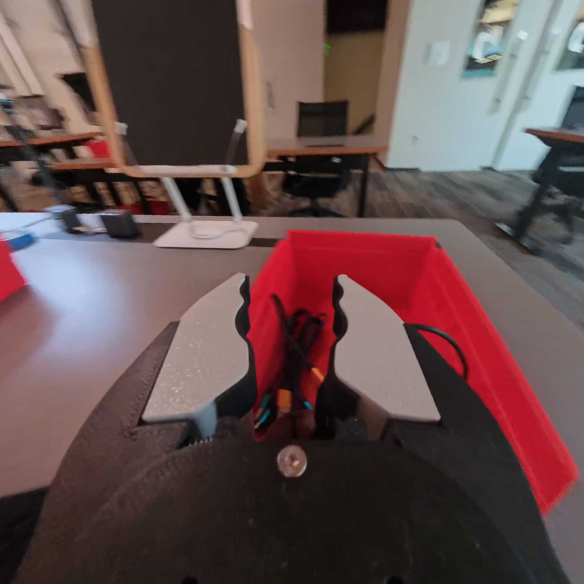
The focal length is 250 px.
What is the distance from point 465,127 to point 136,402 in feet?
17.100

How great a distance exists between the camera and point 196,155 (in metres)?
0.494

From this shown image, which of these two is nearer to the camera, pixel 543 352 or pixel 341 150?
pixel 543 352

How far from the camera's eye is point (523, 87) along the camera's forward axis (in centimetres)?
339.3

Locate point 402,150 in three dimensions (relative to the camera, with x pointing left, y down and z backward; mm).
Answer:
(-1828, -2334, -4040)

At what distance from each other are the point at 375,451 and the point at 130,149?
2.196 feet

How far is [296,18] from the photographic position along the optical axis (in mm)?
4604

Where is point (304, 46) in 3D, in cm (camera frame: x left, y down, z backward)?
(-25.4, -482.2, -481.1)

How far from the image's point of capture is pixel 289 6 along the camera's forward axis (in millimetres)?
4514

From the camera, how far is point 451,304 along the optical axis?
26.1cm

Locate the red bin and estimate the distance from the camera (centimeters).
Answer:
(459, 303), 24.7 centimeters

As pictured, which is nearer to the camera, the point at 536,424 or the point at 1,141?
the point at 536,424

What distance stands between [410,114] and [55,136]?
4381 millimetres

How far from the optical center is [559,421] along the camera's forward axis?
0.774 feet

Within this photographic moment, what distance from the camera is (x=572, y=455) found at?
0.213m

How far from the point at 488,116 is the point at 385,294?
497.2 centimetres

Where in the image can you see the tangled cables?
(297, 348)

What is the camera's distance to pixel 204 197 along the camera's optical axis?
256.3 centimetres

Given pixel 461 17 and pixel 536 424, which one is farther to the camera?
pixel 461 17
